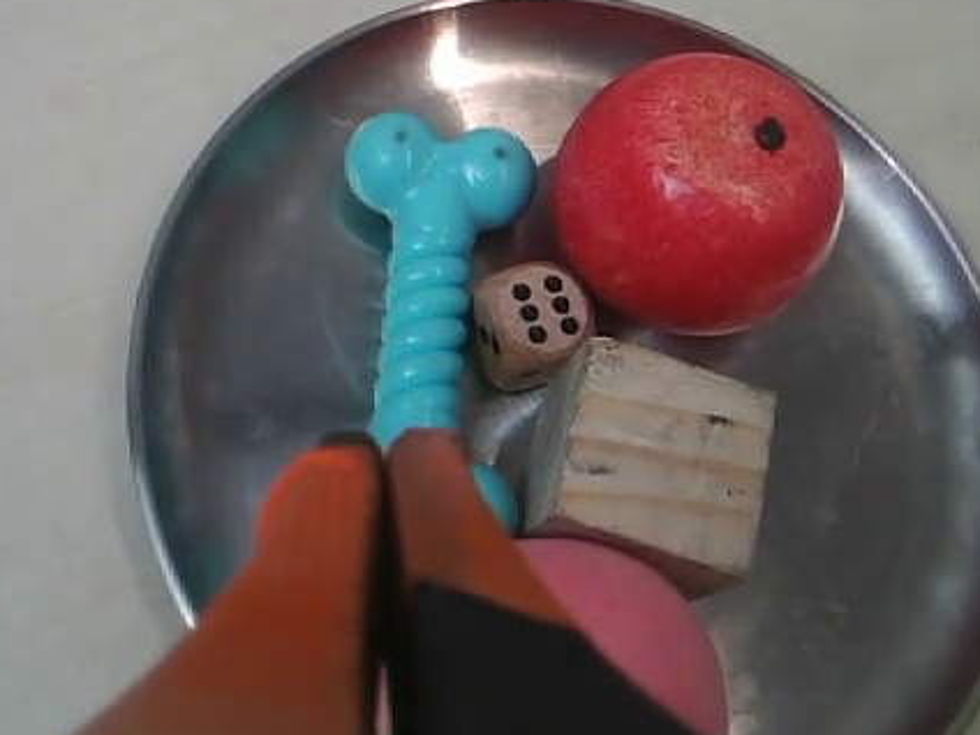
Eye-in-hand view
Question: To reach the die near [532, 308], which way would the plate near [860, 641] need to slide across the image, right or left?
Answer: left

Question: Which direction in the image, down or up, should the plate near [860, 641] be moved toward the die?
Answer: up

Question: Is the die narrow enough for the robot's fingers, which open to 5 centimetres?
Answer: Yep.

